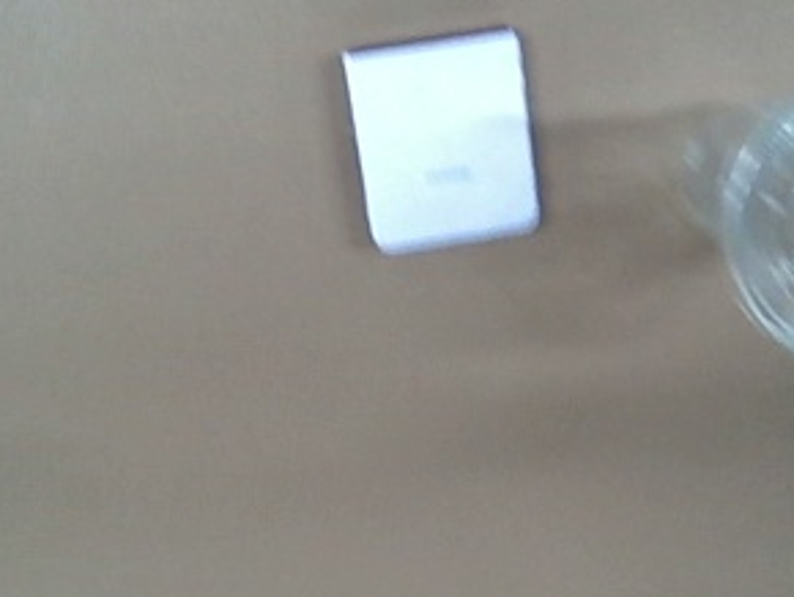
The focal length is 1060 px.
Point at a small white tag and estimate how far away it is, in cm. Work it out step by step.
Location: (439, 105)
Opposite edges: (430, 39), (459, 242)
Size in the image = √((459 − 430)² + (242 − 39)²) = 205 px
Real size ≈ 8.9 cm
Depth = focal length × real size / size in the image = 1060 × 8.9 / 205 = 46.0 cm
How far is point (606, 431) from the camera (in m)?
0.509
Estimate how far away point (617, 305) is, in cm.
49.2
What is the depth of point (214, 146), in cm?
46.8
